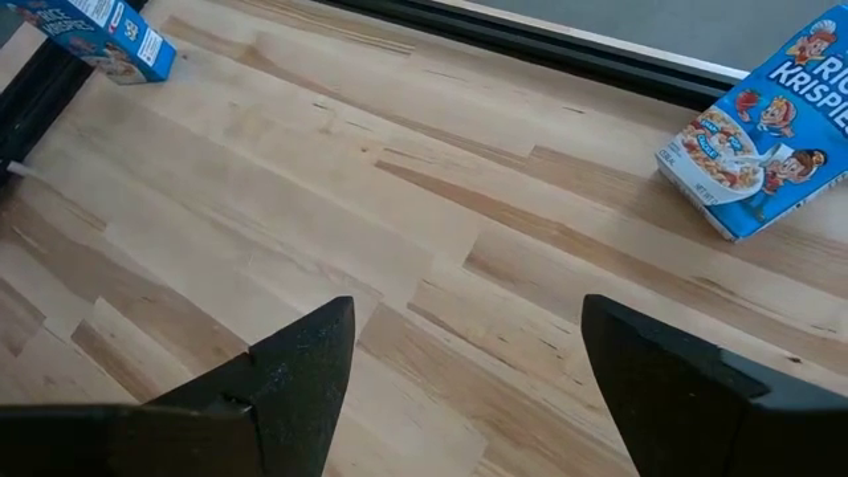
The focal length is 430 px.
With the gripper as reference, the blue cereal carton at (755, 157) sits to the right.
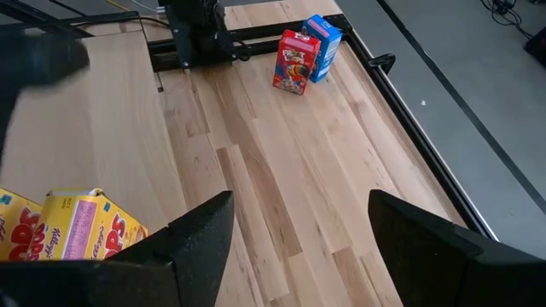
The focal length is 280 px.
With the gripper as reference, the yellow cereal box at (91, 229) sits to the left.
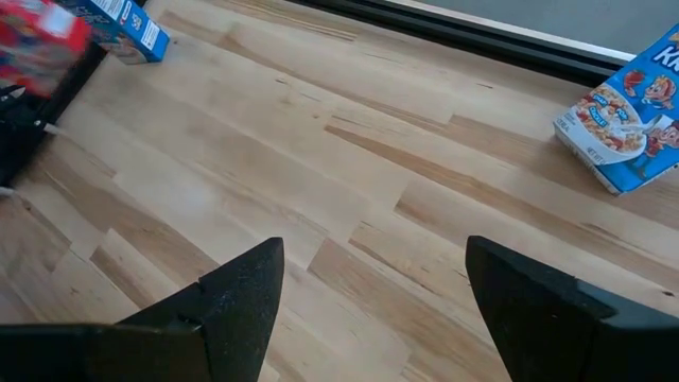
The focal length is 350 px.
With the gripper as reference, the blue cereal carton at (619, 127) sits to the right.
